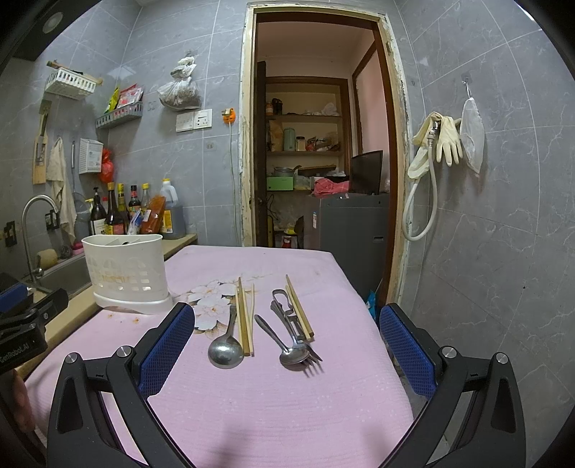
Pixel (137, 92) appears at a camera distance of 0.703 meters.
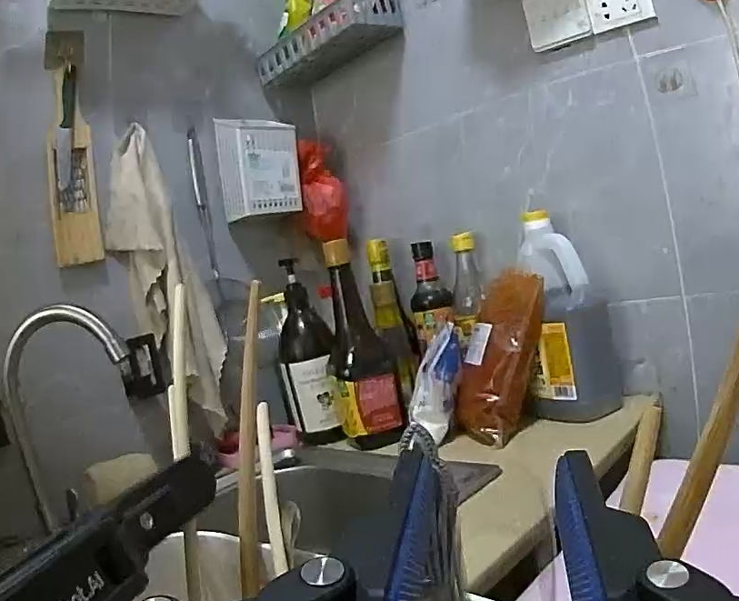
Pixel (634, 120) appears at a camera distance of 0.590 meters.
